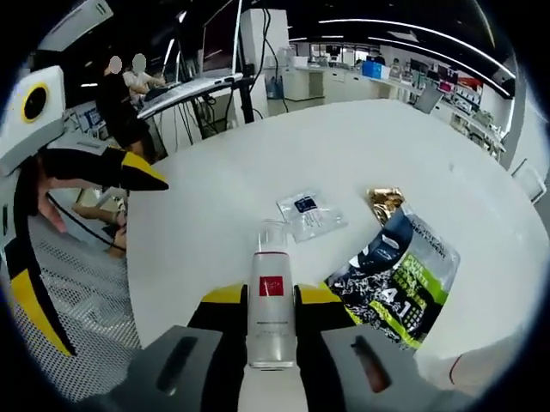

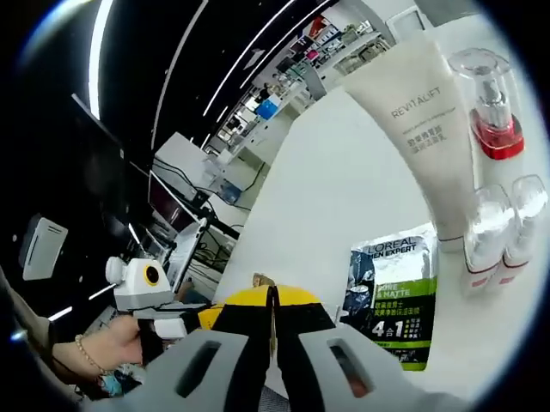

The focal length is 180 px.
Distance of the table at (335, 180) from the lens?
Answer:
The table at (335, 180) lies at roughly 35.7 centimeters from the camera.
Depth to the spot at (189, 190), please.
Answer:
The depth of the spot at (189, 190) is 416.0 centimeters.
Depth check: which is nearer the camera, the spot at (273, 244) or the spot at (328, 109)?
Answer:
For the spot at (273, 244) versus the spot at (328, 109), closer to the camera is the spot at (273, 244).
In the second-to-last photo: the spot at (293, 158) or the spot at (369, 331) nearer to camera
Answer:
Between the spot at (293, 158) and the spot at (369, 331), the lens is nearest to the spot at (369, 331).
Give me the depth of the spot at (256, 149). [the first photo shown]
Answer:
The spot at (256, 149) lies at roughly 32.6 centimeters from the camera.
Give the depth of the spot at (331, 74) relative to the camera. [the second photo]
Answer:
From the lens, the spot at (331, 74) is about 161.2 centimeters away.
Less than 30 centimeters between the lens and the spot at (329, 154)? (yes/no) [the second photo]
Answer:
No.
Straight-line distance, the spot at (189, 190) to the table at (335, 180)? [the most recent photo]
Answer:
Going straight from the spot at (189, 190) to the table at (335, 180) covers 441.2 centimeters.
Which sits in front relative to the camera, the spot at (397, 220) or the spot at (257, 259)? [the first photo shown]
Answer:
The nearer to the camera, of the spot at (397, 220) and the spot at (257, 259), is the spot at (257, 259).
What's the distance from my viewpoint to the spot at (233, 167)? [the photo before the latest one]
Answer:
Seen from the camera, the spot at (233, 167) lies at a depth of 28.7 centimeters.
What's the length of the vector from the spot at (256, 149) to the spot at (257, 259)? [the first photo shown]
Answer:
The spot at (256, 149) and the spot at (257, 259) sit about 25.0 centimeters from each other.
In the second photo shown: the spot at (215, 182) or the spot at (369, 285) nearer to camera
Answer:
Of the spot at (369, 285) and the spot at (215, 182), the one nearer the lens is the spot at (369, 285).
